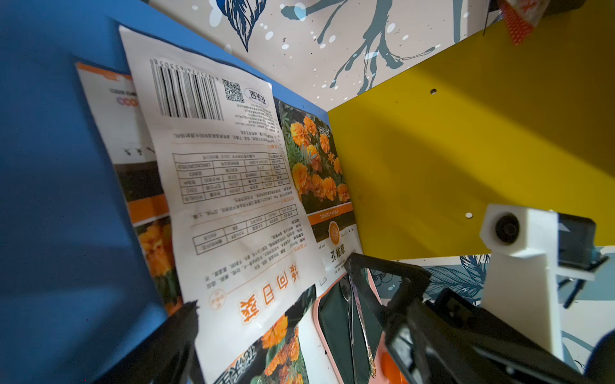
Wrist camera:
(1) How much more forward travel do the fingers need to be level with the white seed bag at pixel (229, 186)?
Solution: 6.2 cm
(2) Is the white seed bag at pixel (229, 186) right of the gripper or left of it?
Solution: left
